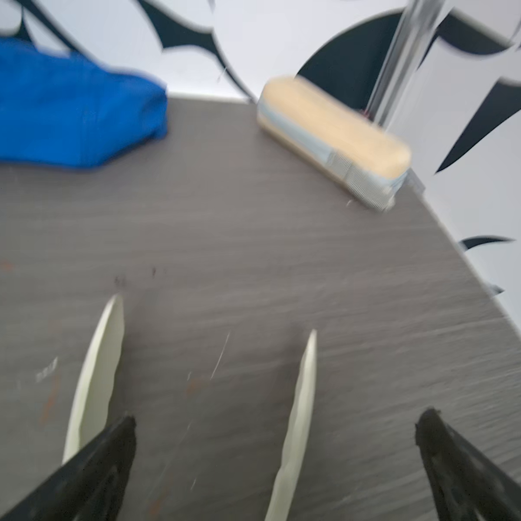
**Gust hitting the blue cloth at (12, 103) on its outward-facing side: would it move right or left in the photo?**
right

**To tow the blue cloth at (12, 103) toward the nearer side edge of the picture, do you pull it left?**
yes

